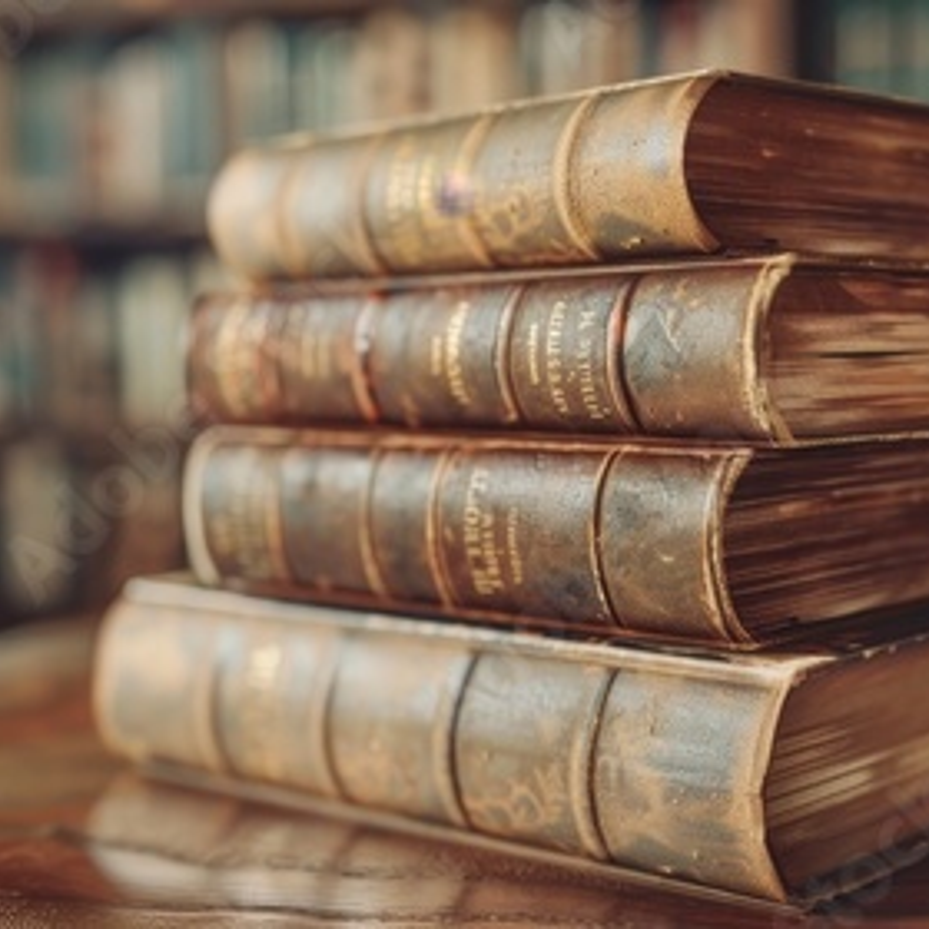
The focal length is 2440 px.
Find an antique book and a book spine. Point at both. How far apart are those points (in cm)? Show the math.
Antique book: pixel (632, 724), depth ≈ 67.4 cm
Book spine: pixel (452, 734), depth ≈ 71.2 cm
Offset in the image plane ≈ 5.3 cm
Depth offset = 71.2 - 67.4 = 3.8 cm
Straight-line distance = √(offset in the image plane² + depth offset²) = √(5.3² + 3.8²) = 6.5 cm
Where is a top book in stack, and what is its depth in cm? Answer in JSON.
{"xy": [648, 184], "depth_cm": 67.0}
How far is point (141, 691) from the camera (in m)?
0.804
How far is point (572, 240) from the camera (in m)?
0.701
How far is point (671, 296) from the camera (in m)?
0.675
